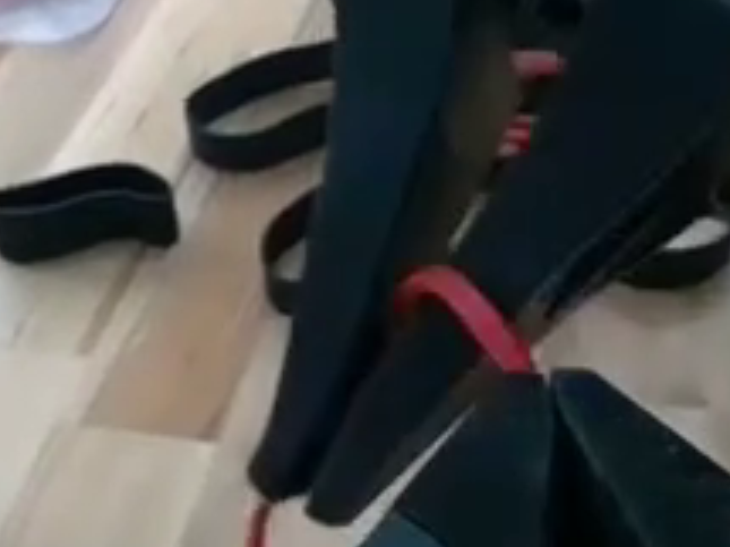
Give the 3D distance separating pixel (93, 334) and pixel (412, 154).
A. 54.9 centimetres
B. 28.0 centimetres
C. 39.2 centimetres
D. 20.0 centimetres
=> D. 20.0 centimetres
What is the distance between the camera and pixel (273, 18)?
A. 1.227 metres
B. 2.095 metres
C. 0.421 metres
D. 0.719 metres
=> C. 0.421 metres
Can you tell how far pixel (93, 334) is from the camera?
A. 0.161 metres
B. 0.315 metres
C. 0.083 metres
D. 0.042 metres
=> B. 0.315 metres
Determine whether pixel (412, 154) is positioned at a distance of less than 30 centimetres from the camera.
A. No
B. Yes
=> B. Yes
